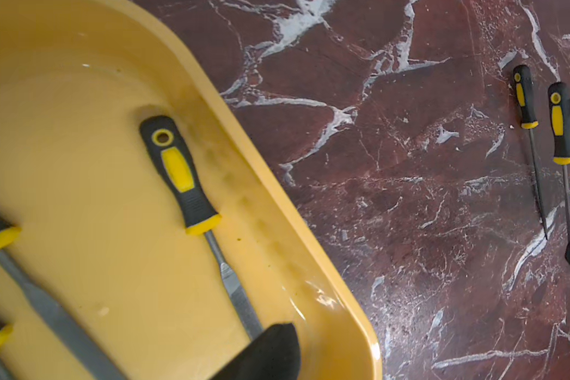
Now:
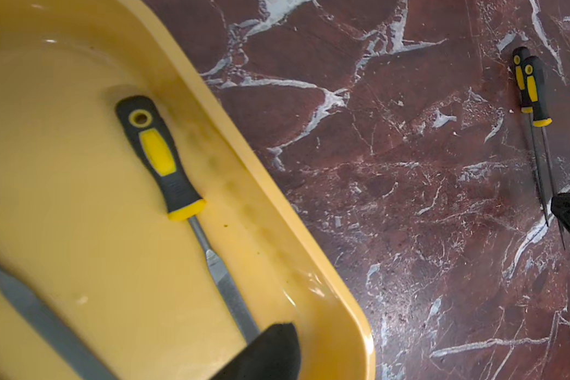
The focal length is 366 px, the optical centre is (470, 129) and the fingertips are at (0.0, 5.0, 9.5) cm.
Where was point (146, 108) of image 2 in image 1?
[168, 128]
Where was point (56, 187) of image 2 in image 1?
[83, 203]
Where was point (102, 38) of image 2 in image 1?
[128, 61]
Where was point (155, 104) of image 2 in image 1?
[177, 124]
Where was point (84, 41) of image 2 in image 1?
[111, 64]
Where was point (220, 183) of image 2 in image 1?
[235, 199]
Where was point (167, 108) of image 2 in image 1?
[187, 127]
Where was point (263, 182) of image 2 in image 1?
[278, 197]
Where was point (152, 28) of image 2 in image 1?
[176, 50]
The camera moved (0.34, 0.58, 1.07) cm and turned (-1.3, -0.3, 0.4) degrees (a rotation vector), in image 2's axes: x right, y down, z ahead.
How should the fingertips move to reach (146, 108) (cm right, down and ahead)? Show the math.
Same point in image 1: (168, 128)
Lens distortion: small
With the camera's turn undone = (168, 128) rotated by (1.3, 0.3, -0.4) degrees = (171, 122)
Shift in x = 171 - 146 = 25 px
Pixels from centre = 171 - 470 = -299 px
Depth = (focal length · move right - pixels from centre · move ahead) / shift = (366 · 0.34 - (-299) · 1.07) / 25 = (124.44 - (-319.93)) / 25 = 444.37 / 25 = 17.8 cm
Right of the camera = (x - centre x) · depth / focal length = (146 - 470) · 17.8 / 366 = -15.8 cm
Down from the camera = (y - centre y) · depth / focal length = (108 - 129) · 17.8 / 366 = -1.0 cm
From the fingertips = (right, down, depth) - fingertips = (-15.8, -1.0, 17.8) - (0.0, 5.0, 9.5) = (-15.8, -6.0, 8.3) cm
Between the fingers? no
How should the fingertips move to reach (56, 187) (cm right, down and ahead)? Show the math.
Same point in image 1: (83, 203)
Lens distortion: small
With the camera's turn undone = (83, 203) rotated by (1.3, 0.3, -0.4) degrees = (89, 197)
Shift in x = 89 - 56 = 33 px
Pixels from centre = 89 - 470 = -381 px
Depth = (focal length · move right - pixels from centre · move ahead) / shift = (366 · 0.34 - (-381) · 1.07) / 33 = (124.44 - (-407.67)) / 33 = 532.11 / 33 = 16.1 cm
Right of the camera ≈ -18.3 cm
Down from the camera ≈ 2.4 cm
From the fingertips = (right, down, depth) - fingertips = (-18.3, 2.4, 16.1) - (0.0, 5.0, 9.5) = (-18.3, -2.6, 6.6) cm
Between the fingers? no
